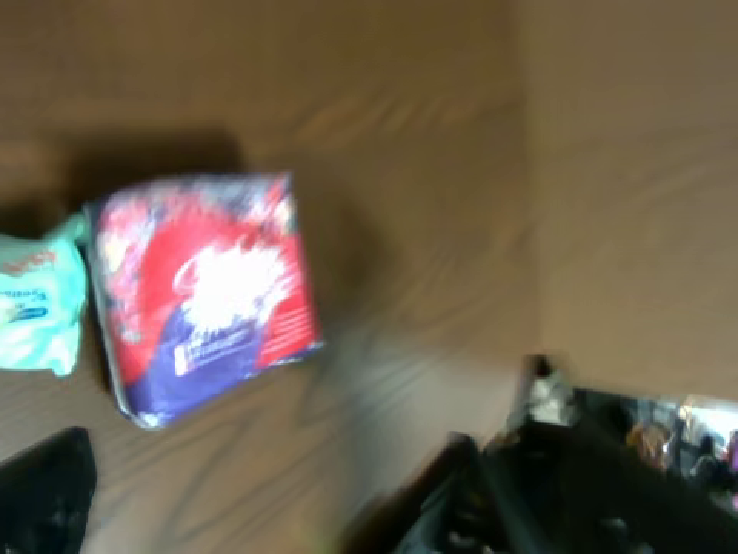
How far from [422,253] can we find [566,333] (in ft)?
1.44

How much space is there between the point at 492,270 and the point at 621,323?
0.881 feet

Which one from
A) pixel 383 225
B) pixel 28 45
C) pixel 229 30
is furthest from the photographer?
pixel 383 225

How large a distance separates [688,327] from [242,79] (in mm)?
737

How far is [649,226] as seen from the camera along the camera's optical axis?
2.504 feet

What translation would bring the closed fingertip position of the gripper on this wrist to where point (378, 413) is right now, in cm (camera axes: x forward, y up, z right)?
(41.3, -10.4, 1.8)

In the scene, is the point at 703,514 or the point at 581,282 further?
the point at 581,282

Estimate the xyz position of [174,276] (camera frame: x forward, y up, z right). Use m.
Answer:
(0.247, 0.000, -0.100)

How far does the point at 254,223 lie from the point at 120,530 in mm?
204

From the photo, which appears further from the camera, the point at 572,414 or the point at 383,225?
the point at 383,225

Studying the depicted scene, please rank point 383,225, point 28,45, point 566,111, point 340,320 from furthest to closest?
point 566,111
point 383,225
point 340,320
point 28,45

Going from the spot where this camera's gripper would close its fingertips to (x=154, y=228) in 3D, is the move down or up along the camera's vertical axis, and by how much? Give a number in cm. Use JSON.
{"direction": "up", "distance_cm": 5.8}

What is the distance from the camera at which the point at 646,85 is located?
71.1 cm

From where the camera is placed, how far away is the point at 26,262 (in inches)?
8.10

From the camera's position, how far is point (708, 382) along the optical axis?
78.4cm

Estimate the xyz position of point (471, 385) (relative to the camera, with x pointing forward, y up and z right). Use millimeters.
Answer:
(677, -144, 134)

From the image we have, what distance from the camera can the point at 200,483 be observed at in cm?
33.7

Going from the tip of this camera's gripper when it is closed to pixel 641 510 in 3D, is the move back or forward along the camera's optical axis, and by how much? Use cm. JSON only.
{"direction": "back", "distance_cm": 2.2}

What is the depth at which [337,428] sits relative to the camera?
45.6cm

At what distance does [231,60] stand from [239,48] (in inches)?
0.48

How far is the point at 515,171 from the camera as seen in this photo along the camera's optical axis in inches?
30.06

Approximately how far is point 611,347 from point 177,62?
2.577 ft

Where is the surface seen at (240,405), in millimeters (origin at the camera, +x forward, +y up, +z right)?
(362, -95, -95)

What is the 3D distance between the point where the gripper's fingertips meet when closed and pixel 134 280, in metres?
0.18

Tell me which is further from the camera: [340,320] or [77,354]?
[340,320]

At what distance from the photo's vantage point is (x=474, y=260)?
0.66m

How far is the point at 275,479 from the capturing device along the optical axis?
0.40m
